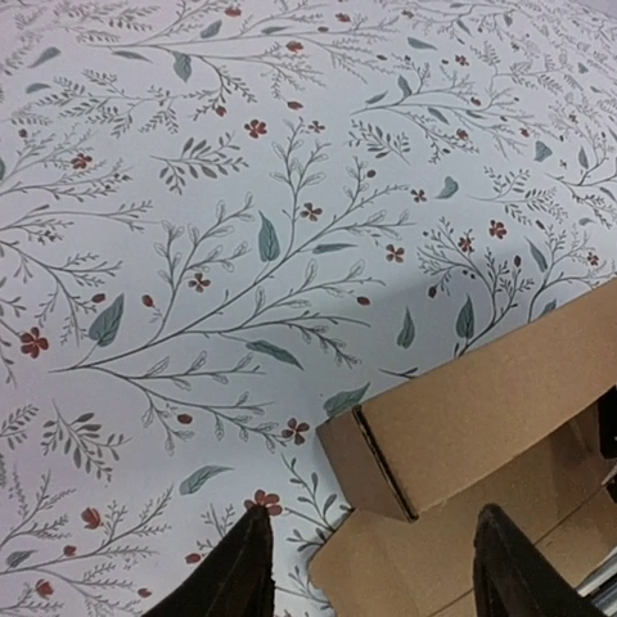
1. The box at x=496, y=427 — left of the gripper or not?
No.
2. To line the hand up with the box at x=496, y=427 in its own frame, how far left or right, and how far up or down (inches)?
Right: 2.0 inches, down: 1.3 inches.
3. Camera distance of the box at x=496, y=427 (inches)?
6.8 inches.
